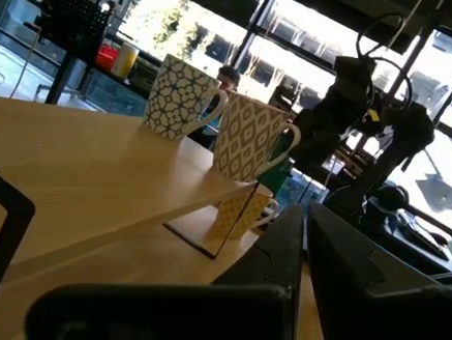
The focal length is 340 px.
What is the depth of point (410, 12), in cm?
284.6
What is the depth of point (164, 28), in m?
3.405
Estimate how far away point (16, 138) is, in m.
0.248
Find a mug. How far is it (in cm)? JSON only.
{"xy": [183, 91], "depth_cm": 46.6}
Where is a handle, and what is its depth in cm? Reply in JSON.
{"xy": [296, 133], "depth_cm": 45.4}
